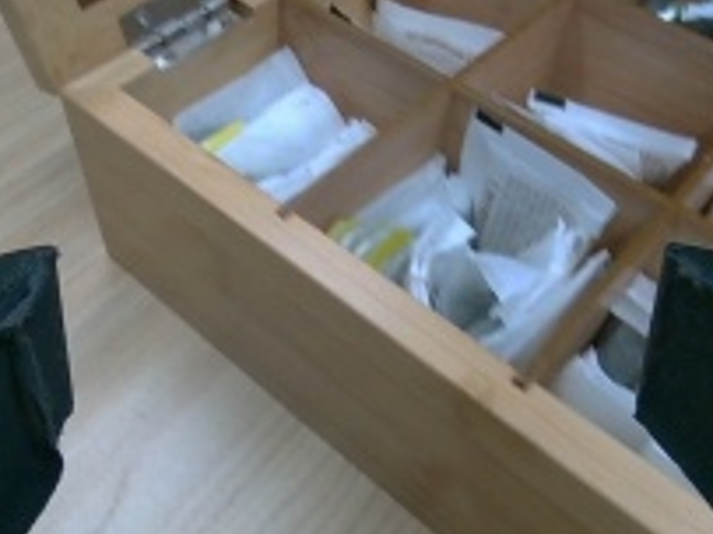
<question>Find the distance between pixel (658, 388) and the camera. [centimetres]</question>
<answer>Its depth is about 8.1 centimetres.</answer>
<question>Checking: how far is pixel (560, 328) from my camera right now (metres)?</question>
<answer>It's roughly 0.173 metres from the lens.</answer>
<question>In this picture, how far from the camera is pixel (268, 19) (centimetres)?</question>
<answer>Around 25.0 centimetres.</answer>
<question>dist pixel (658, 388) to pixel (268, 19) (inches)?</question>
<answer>It's about 8.0 inches.</answer>
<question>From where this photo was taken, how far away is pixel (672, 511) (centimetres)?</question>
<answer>Around 14.7 centimetres.</answer>
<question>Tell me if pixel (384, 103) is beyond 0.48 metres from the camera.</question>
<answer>no</answer>
